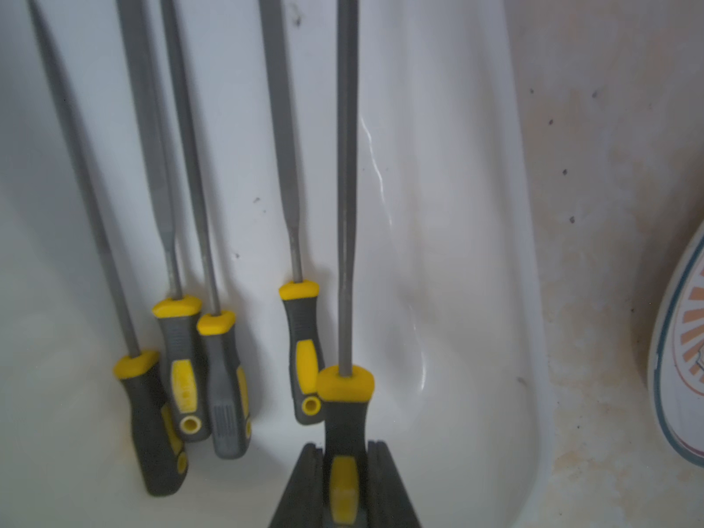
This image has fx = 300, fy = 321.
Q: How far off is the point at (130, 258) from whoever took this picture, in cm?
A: 11.2 cm, roughly.
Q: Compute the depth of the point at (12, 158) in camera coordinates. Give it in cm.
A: 10.0 cm from the camera.
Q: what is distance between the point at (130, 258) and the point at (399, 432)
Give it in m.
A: That's roughly 0.142 m.
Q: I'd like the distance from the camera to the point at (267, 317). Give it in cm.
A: It's 12.7 cm away.
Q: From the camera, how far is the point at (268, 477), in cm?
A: Looks like 14.4 cm.
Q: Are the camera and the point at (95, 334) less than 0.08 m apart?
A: No.
